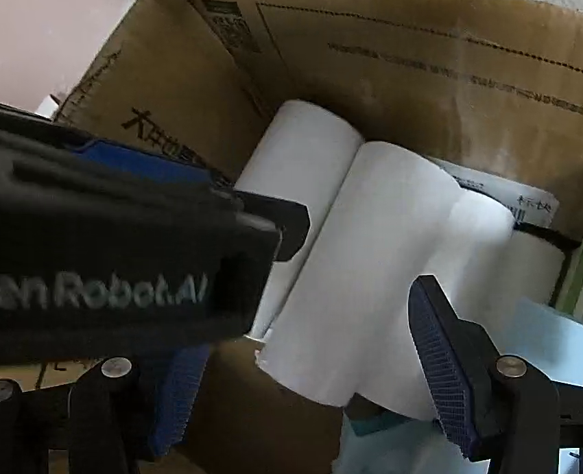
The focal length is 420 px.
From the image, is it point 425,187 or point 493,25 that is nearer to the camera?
point 493,25

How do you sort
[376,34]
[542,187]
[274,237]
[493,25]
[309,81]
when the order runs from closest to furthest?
[274,237]
[493,25]
[376,34]
[542,187]
[309,81]

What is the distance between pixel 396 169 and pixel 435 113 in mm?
26

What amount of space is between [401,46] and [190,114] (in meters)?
0.101

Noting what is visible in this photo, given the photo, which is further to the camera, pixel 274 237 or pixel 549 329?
pixel 549 329

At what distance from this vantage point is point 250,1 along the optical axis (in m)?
0.136

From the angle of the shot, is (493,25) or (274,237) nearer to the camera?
(274,237)

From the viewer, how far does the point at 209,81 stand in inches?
7.09

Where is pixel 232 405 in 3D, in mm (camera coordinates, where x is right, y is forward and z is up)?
(-41, 270, -116)

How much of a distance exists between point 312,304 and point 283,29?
103 millimetres

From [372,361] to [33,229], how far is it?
13.9 centimetres

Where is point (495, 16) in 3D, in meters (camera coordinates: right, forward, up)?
(0.054, 0.090, 0.056)

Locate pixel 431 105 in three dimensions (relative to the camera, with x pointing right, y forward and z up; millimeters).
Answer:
(49, 138, 45)

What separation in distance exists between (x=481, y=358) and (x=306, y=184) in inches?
4.07

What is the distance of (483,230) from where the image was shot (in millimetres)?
160

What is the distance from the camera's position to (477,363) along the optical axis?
0.080m

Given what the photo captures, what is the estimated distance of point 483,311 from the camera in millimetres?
164

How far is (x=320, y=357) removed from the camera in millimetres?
152

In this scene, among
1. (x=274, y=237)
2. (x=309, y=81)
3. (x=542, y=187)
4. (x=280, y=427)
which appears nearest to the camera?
(x=274, y=237)

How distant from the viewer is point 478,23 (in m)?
0.095

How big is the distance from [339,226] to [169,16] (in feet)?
0.359

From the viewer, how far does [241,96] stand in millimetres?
199

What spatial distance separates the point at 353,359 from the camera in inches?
5.99
